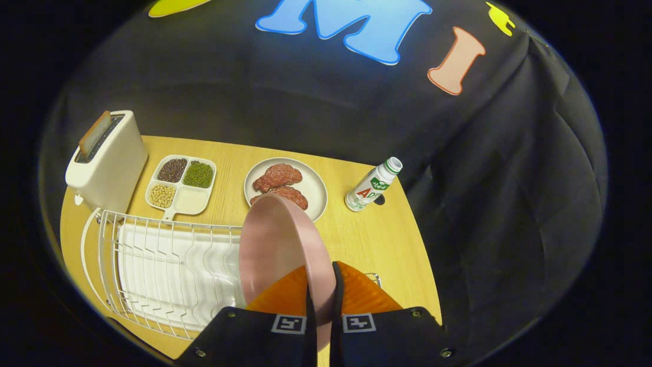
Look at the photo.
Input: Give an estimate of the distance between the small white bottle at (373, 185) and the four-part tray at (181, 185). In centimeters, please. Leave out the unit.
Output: 42
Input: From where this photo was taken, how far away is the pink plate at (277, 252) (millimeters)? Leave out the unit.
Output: 212
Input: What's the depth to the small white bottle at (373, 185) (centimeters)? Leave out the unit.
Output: 42
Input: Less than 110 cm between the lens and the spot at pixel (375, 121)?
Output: Yes
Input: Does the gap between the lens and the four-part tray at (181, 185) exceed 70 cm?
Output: No
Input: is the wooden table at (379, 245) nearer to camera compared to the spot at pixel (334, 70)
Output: No
